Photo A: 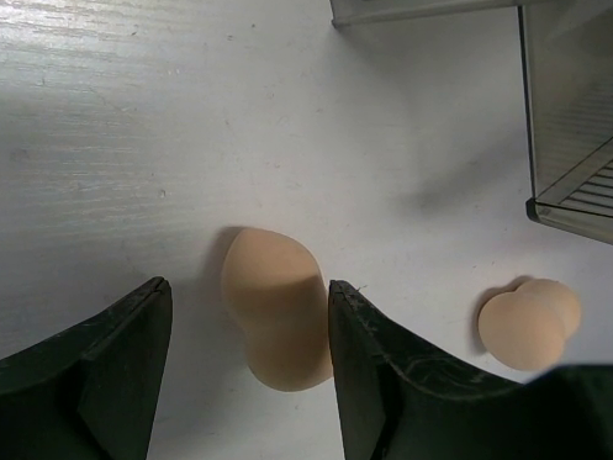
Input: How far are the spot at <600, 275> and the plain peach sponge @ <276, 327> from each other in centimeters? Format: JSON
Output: {"result_cm": 25.1}
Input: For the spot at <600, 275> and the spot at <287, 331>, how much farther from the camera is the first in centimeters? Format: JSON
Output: {"result_cm": 16.2}
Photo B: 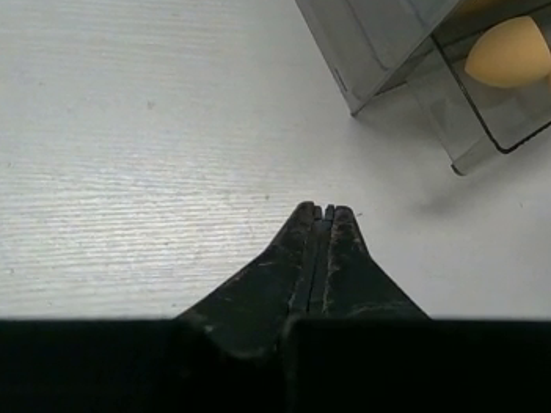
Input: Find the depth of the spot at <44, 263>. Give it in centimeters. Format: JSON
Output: {"result_cm": 35.0}
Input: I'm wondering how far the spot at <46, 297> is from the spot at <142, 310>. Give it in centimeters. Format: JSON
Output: {"result_cm": 4.9}
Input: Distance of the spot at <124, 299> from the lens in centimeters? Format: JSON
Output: {"result_cm": 35.3}
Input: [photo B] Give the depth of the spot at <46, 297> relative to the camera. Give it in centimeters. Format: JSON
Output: {"result_cm": 34.6}
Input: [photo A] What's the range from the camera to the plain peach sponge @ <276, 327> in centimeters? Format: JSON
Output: {"result_cm": 15.2}
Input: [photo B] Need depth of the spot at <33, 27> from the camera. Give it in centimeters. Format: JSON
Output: {"result_cm": 37.6}
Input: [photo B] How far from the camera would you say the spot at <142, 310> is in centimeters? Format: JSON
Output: {"result_cm": 35.4}
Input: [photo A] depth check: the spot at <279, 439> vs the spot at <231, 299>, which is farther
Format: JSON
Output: {"result": "spot at <279, 439>"}
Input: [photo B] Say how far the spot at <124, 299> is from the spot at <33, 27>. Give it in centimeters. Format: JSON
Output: {"result_cm": 17.0}
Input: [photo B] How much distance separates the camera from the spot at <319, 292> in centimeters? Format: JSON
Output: {"result_cm": 9.2}
